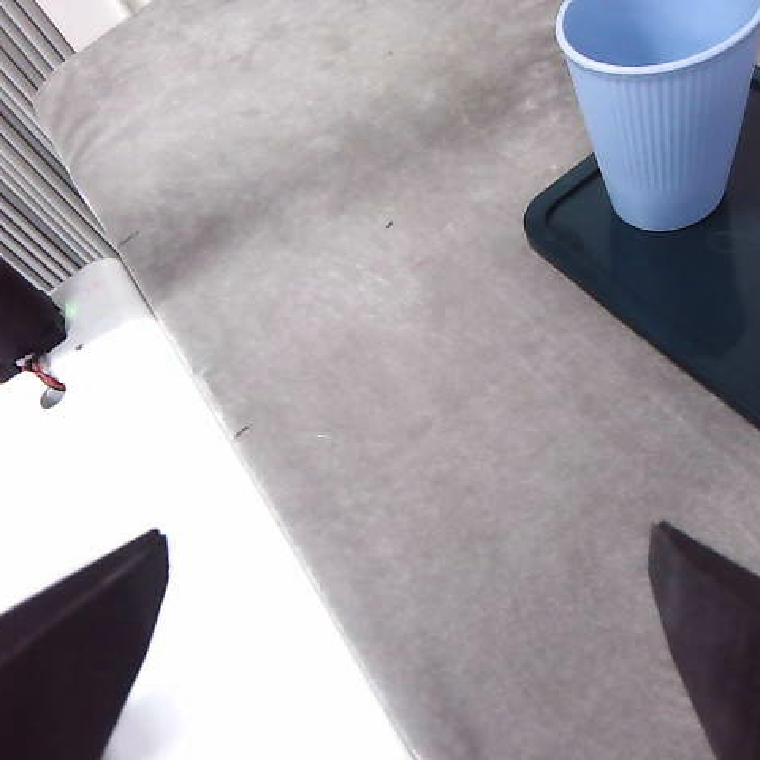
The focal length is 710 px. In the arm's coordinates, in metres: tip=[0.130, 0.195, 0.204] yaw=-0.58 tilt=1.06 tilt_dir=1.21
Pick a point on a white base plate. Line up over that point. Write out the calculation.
White base plate: pixel (78, 523)
Spot straight below the gripper: (588, 743)
Offset right in the picture ≈ -0.258 m
Offset up in the picture ≈ 0.122 m
Picture right, in the arm's axes = (cos(yaw), sin(yaw)) = (cos(-0.58), sin(-0.58)) = (0.836, -0.548)
Picture up, in the arm's axes = (-sin(yaw), cos(yaw)) = (0.548, 0.836)
Move = offset right * picture right + offset up * picture up = -0.258 * (0.836, -0.548) + 0.122 * (0.548, 0.836) = (-0.149, 0.243) m
Target = tip + move = (0.130, 0.195) + (-0.149, 0.243) = (-0.019, 0.438) m
Length of the move = sqrt((-0.149)^2 + 0.243^2) = 0.285 m
Lined up before moving (within 0.02 m)? 0.285 >= 0.02, so no
